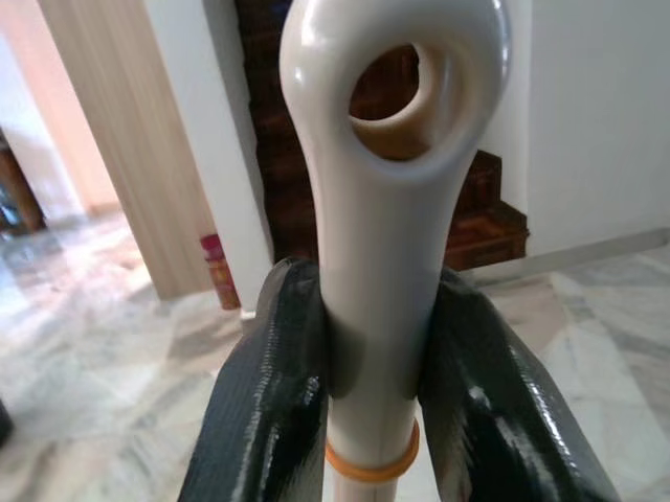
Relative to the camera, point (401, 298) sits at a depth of 6.8 cm.
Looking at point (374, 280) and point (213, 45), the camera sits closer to point (374, 280).
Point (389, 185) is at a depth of 5.8 cm.
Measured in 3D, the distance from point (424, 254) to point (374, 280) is 0.9 cm.
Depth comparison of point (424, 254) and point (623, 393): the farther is point (623, 393).
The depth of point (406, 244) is 6.2 cm.
